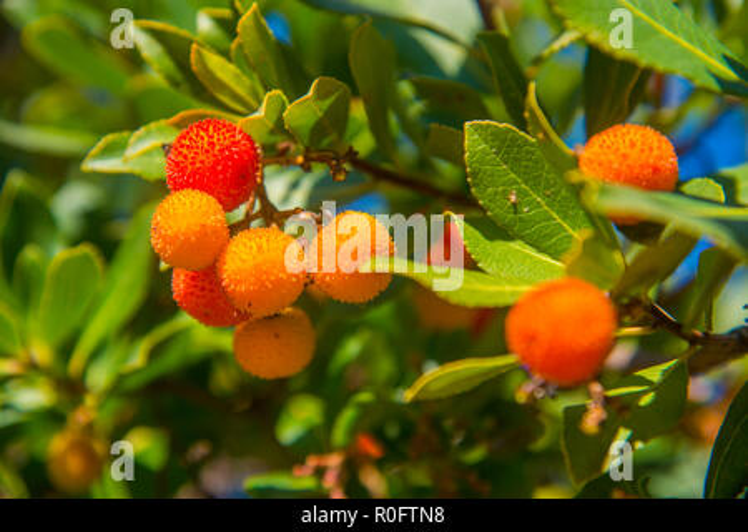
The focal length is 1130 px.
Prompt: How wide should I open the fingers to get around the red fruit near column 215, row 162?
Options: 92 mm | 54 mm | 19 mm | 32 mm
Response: 19 mm

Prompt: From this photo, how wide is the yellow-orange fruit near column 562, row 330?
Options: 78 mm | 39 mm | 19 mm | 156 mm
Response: 19 mm

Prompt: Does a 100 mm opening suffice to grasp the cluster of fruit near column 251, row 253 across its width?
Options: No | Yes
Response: Yes

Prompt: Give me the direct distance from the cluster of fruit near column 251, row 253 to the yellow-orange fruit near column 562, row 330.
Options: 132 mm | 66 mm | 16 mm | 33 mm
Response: 66 mm

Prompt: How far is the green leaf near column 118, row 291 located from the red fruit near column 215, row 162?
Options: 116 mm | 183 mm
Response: 116 mm

